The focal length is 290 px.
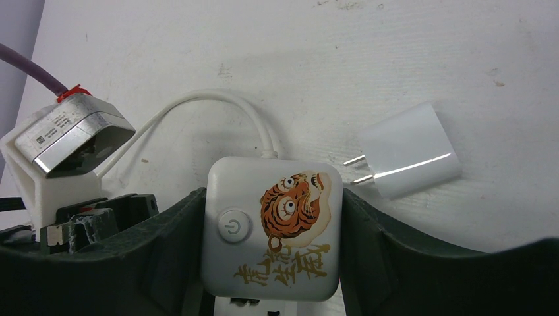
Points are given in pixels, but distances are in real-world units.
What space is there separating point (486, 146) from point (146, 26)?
14.57 inches

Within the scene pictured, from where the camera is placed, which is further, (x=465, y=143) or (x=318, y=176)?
(x=465, y=143)

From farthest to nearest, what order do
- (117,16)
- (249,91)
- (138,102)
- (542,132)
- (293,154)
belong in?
1. (117,16)
2. (138,102)
3. (249,91)
4. (293,154)
5. (542,132)

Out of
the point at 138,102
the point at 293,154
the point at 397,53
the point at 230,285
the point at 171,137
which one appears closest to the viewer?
the point at 230,285

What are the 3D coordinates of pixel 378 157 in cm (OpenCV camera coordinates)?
(5.5, 0.0, 15.7)

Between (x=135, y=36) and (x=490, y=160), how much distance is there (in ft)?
1.271

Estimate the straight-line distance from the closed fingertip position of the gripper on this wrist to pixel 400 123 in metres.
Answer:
0.079

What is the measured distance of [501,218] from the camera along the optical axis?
147mm

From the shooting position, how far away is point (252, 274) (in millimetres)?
107

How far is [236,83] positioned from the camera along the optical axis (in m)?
0.255

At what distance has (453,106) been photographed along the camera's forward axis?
0.166 m

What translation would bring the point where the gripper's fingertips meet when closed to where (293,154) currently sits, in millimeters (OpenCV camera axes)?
(15, -21, 66)

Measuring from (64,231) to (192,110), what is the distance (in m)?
0.164

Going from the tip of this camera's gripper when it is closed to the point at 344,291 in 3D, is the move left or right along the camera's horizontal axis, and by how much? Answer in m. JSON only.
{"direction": "right", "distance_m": 0.031}

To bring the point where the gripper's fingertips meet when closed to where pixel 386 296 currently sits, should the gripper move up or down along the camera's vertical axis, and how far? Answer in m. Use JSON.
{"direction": "down", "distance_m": 0.018}

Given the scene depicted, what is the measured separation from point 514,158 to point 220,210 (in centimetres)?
15.2

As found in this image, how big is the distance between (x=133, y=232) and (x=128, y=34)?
0.363 m

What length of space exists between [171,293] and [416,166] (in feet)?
0.414

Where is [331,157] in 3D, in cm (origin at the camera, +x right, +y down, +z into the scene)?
(3.7, 0.0, 20.0)

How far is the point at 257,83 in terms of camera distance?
0.243 m

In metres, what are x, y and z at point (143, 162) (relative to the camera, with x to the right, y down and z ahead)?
(-0.144, 0.005, 0.305)

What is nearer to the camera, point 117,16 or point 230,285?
point 230,285

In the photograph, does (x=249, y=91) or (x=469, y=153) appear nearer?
(x=469, y=153)

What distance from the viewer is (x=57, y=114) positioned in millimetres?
147

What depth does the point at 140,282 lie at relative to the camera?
0.224 feet

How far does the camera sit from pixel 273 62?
9.39 inches

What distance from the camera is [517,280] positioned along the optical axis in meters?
0.038
